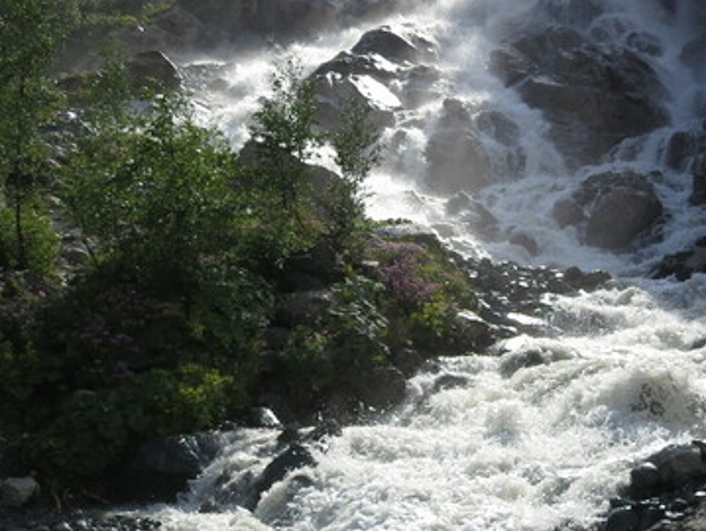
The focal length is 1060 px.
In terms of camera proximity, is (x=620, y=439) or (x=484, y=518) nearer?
(x=484, y=518)

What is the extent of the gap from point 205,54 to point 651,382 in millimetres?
29832

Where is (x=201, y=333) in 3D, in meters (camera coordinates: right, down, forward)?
(-2.49, 1.12, 18.21)

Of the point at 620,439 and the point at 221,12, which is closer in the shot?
the point at 620,439

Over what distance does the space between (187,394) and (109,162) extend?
4.77 meters

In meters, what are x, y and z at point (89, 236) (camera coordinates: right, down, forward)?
(-4.63, -0.52, 19.52)

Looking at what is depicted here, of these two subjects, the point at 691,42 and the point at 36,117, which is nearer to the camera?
the point at 36,117

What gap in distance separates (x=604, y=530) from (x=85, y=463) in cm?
783

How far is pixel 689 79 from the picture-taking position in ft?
122

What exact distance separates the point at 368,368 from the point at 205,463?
3877 millimetres

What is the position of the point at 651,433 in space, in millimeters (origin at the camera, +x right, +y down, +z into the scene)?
(4534, 2550, 15823)

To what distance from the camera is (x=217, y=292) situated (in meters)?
18.7

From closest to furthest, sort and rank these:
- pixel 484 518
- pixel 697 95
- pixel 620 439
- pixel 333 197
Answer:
pixel 484 518 → pixel 620 439 → pixel 333 197 → pixel 697 95

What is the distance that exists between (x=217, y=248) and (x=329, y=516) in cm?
657

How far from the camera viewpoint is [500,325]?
21978mm

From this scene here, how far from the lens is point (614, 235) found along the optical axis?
29169mm

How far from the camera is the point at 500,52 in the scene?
40.2m

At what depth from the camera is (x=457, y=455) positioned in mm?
16052

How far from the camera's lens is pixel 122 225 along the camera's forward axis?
1903 centimetres

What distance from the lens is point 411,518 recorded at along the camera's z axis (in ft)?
45.0

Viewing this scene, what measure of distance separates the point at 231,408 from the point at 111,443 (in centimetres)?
220

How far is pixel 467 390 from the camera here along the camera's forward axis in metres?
18.5

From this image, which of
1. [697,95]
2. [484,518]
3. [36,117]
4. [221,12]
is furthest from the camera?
[221,12]
